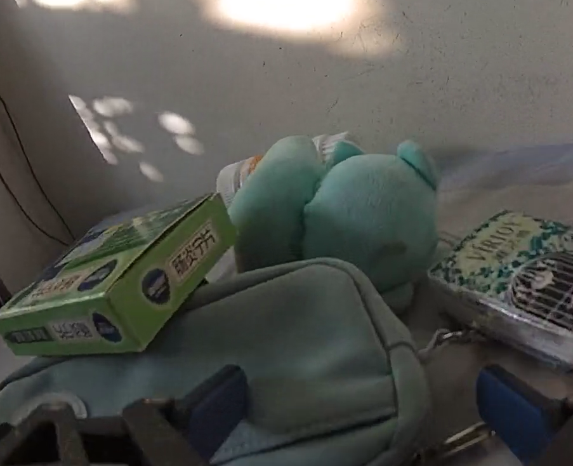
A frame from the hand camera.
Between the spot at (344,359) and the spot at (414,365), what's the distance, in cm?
Roughly 2.3 cm.
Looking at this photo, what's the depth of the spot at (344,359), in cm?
Roughly 14.6 cm.
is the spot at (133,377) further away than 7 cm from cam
Yes.
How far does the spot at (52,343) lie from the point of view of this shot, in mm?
Roughly 191 mm.
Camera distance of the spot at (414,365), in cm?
Roughly 14.4 cm.
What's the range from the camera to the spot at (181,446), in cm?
Roughly 7.6 cm.
